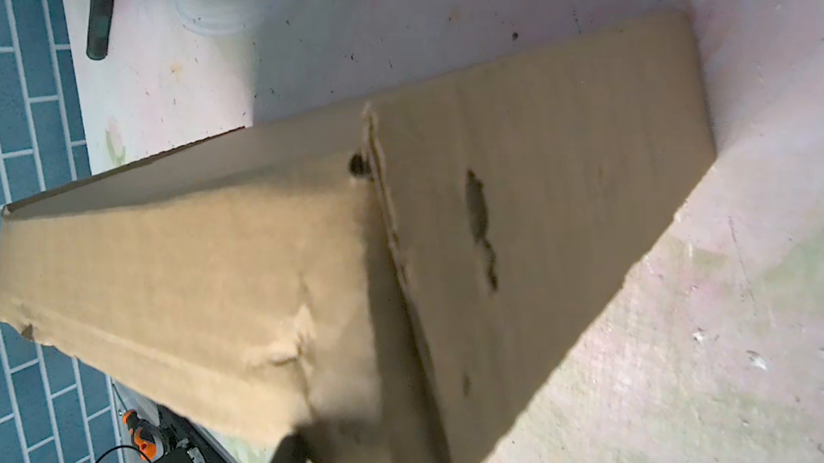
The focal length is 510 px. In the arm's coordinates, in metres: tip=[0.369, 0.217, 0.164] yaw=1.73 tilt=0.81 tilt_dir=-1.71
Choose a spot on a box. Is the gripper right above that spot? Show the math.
Box: pixel (253, 275)
Spot straight below the gripper: (642, 228)
Gap right in the picture ~ -0.016 m
Gap up in the picture ~ 0.033 m, ignoring height (the point only appears below the landing spot because of the viewpoint)
Picture right, in the arm's axes = (cos(yaw), sin(yaw)) = (cos(1.73), sin(1.73)) = (-0.159, 0.987)
Picture up, in the arm's axes = (-sin(yaw), cos(yaw)) = (-0.987, -0.159)
Move = gap right * picture right + gap up * picture up = -0.016 * (-0.159, 0.987) + 0.033 * (-0.987, -0.159) = (-0.030, -0.021) m
Goal = tip + move = (0.369, 0.217) + (-0.030, -0.021) = (0.339, 0.196) m
Length of the move = sqrt((-0.030)**2 + (-0.021)**2) = 0.037 m
Lined up (within 0.02 m)? 0.037 >= 0.02, so no
